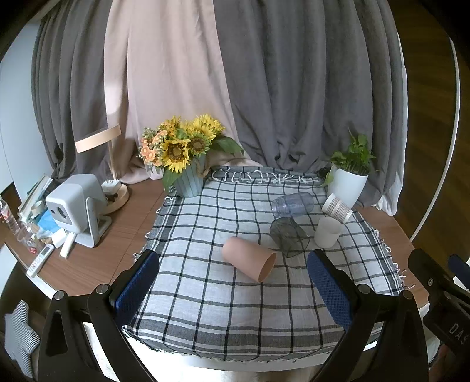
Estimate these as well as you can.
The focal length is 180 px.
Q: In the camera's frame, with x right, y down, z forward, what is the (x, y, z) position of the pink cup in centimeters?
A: (3.2, 12.4, 34.1)
